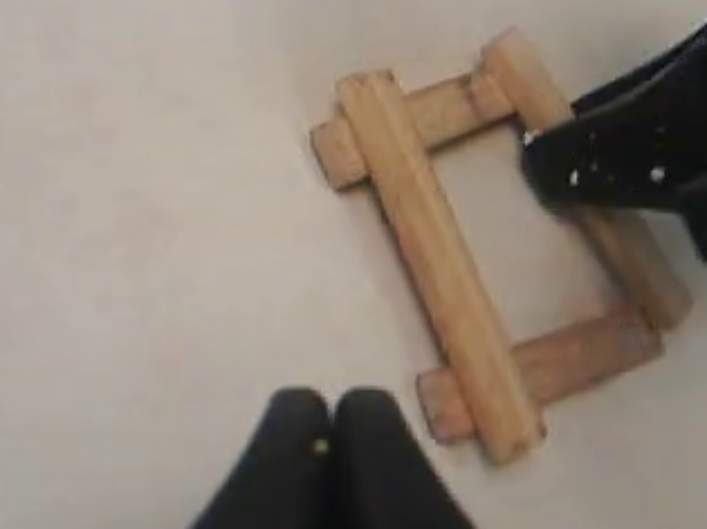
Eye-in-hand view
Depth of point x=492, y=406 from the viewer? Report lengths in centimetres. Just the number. 29.3
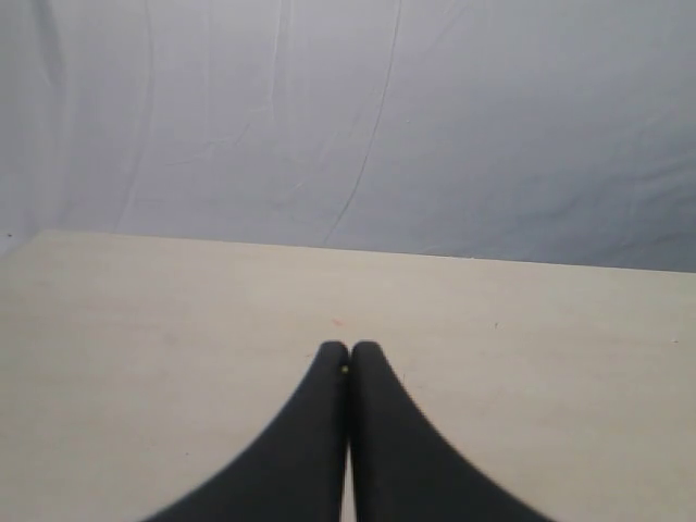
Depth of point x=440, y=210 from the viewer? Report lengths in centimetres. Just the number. 81.8
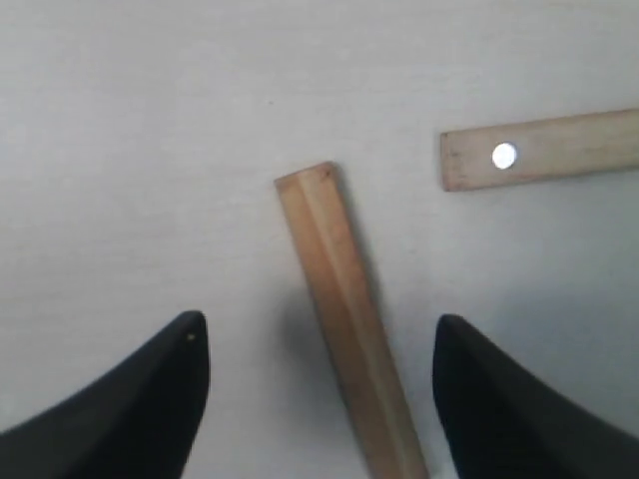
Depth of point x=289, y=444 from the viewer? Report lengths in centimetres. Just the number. 16.3
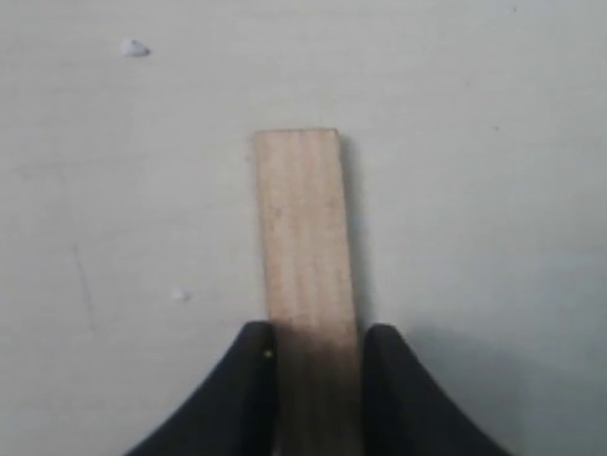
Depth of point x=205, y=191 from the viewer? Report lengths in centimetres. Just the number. 13.0
